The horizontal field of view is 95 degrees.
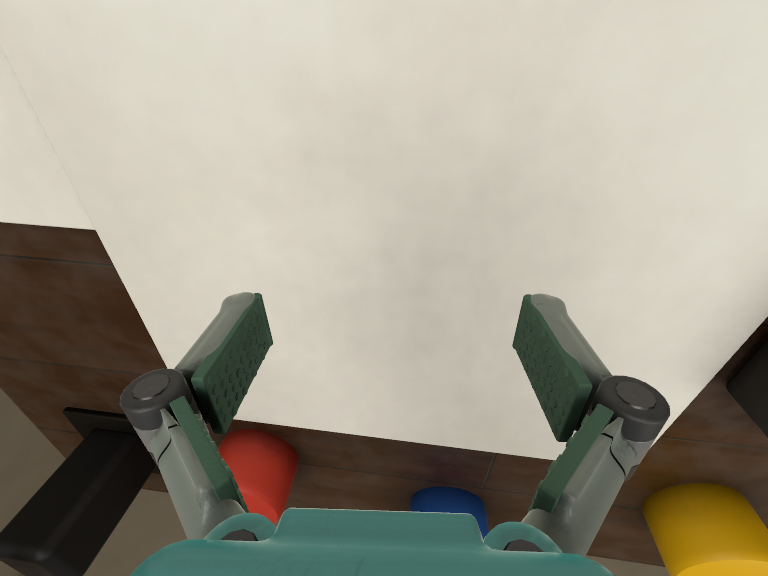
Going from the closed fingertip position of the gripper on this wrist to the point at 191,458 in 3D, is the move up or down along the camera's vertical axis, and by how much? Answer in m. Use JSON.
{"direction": "down", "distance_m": 0.025}

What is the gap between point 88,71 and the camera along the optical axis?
0.641 feet

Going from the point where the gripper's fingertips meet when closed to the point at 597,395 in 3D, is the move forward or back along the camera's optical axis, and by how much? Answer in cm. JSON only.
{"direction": "back", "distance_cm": 4.7}

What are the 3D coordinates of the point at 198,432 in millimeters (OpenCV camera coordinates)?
(-43, 33, 80)

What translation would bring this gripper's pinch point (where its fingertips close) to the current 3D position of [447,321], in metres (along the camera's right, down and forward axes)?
(0.047, 0.014, 0.135)

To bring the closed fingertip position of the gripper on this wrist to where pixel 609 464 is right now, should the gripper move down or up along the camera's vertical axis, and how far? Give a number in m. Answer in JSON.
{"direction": "down", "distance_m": 0.028}

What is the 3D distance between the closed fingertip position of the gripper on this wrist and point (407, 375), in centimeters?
19.1

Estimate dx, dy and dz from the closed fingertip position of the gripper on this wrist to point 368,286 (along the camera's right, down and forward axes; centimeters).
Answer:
(-1.4, -1.3, 12.4)

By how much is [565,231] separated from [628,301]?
0.075 metres

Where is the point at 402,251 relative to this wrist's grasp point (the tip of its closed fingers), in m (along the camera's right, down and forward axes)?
(0.010, -0.037, 0.103)

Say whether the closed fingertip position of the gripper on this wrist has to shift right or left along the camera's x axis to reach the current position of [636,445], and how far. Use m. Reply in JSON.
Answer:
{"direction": "right", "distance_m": 0.058}

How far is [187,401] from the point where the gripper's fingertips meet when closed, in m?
0.073

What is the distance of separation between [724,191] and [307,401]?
355 mm

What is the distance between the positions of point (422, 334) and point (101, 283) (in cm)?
28.3

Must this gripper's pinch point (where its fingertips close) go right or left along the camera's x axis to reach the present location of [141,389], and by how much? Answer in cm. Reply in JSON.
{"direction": "left", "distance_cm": 6.5}

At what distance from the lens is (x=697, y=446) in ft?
1.089

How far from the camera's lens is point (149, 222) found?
9.85 inches

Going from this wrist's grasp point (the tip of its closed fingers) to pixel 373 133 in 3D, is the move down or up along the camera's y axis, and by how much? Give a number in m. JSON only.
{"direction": "up", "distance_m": 0.099}

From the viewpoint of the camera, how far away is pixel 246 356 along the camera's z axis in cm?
12.0

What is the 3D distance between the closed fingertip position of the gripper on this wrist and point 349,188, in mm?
112
